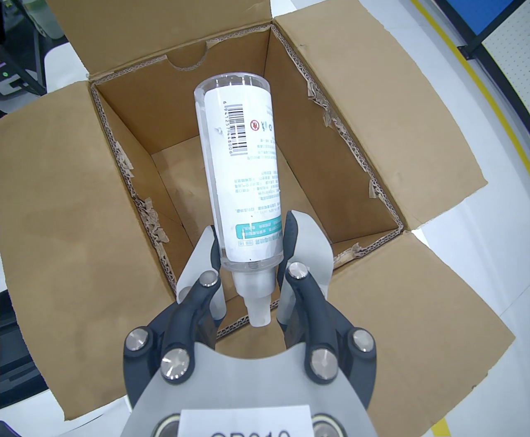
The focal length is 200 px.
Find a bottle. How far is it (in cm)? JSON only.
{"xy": [232, 104], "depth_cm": 9.1}
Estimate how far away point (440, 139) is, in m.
0.216
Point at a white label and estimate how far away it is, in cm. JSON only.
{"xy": [278, 421], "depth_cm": 4.6}
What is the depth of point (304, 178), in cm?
34.5
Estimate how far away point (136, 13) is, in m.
0.184
